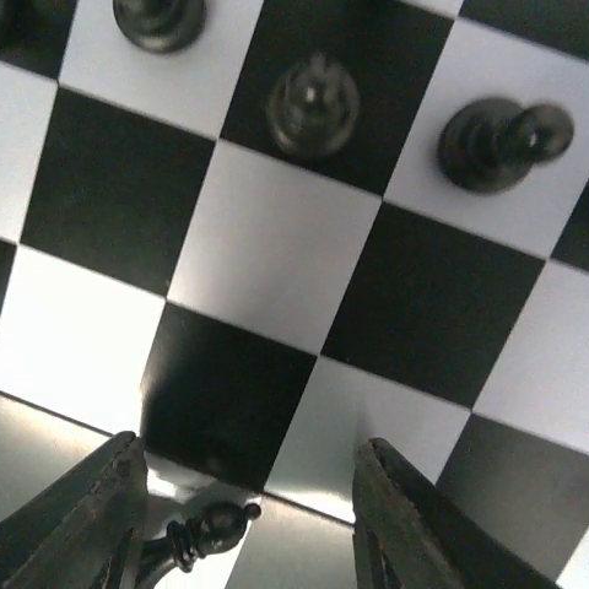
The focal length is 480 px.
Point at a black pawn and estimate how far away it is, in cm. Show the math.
Pixel: (160, 25)
Edges: (119, 26), (203, 26)
Size in pixels = 203 - 119 = 84 px
Real size ≈ 1.4 cm
Depth = focal length × real size / size in pixels = 480 × 1.4 / 84 = 8.0 cm
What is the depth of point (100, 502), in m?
0.069
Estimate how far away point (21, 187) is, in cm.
9.2
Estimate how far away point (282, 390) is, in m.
0.095
